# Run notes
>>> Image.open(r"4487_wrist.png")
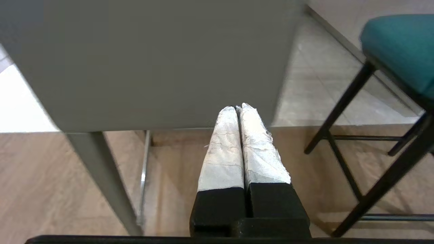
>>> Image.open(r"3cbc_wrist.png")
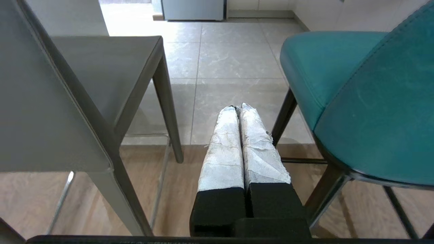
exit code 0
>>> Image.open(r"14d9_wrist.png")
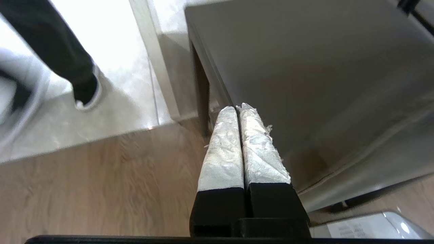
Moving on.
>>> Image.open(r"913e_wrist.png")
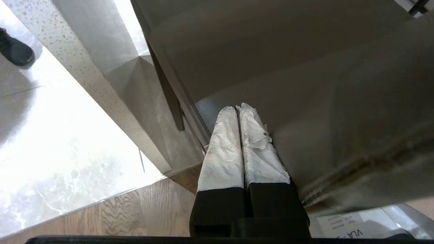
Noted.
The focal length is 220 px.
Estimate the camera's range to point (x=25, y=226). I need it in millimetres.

approx. 733 millimetres

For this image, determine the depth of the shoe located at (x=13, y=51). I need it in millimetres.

approx. 1041 millimetres

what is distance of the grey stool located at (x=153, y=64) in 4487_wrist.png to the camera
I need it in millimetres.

approx. 289 millimetres

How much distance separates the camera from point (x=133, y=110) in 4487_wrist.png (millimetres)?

approx. 343 millimetres

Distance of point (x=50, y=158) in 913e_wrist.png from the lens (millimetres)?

approx. 846 millimetres

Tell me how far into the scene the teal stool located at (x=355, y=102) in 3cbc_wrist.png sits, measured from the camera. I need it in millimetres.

approx. 255 millimetres

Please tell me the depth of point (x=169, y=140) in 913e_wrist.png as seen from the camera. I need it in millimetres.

approx. 886 millimetres

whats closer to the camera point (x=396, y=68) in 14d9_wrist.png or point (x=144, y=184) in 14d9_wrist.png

point (x=396, y=68) in 14d9_wrist.png

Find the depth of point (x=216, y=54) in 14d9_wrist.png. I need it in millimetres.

approx. 372 millimetres

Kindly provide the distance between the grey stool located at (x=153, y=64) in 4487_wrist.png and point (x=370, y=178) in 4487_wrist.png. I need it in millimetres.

approx. 1036 millimetres

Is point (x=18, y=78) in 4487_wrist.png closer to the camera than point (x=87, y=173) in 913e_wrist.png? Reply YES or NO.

NO

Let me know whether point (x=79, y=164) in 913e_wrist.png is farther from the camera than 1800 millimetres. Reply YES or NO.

NO

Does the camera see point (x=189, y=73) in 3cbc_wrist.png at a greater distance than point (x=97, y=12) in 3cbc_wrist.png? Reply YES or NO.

YES

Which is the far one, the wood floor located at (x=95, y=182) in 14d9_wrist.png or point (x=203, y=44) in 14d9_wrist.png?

the wood floor located at (x=95, y=182) in 14d9_wrist.png

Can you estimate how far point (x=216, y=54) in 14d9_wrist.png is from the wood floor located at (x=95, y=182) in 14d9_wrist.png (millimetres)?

approx. 751 millimetres

